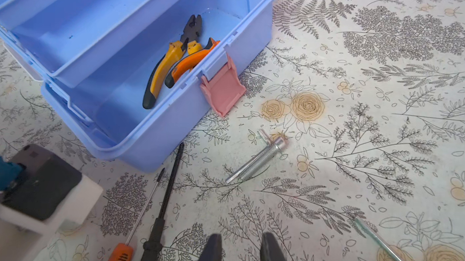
(1) To bring the silver threaded bolt to the silver hex key, should the robot move it toward the left or the right side of the image?
Solution: right
(2) The silver hex key doesn't move. Which way, right or left, does the periwinkle-blue plastic tool box at (168, 139) need to travel in the image to reach it?
Solution: right
(3) Quick one: in the image, is the silver hex key down or up from the periwinkle-blue plastic tool box at (168, 139)?
Solution: down
